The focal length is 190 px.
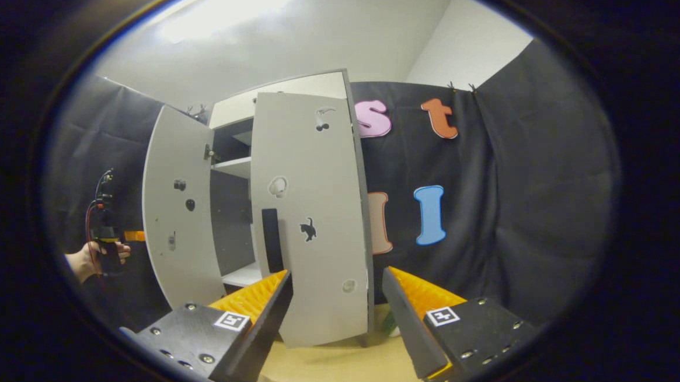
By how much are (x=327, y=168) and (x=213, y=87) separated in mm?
2644

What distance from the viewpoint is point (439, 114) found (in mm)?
830

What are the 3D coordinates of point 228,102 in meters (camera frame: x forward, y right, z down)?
(0.544, -0.420, -0.388)

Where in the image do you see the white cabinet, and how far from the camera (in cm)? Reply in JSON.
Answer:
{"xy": [286, 98], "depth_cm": 41.6}

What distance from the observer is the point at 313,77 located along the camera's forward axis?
53.4 cm

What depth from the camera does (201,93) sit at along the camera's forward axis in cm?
174.0

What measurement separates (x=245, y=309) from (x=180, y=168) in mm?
524

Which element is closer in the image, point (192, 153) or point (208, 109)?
point (192, 153)

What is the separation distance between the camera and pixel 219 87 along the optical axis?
5.906 ft

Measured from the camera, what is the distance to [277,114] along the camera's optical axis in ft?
1.333

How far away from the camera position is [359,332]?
395 millimetres

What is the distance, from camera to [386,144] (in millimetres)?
821

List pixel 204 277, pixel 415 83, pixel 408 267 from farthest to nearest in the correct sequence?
pixel 415 83 → pixel 408 267 → pixel 204 277

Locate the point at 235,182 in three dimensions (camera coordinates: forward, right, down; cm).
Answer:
(67.3, -42.3, -3.9)

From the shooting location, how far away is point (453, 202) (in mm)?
779

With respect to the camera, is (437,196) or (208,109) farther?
(208,109)

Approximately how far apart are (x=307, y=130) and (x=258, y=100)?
16.1 cm

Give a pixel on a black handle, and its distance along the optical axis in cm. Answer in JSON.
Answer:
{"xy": [271, 238], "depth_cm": 38.4}

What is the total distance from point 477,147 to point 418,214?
1.811ft
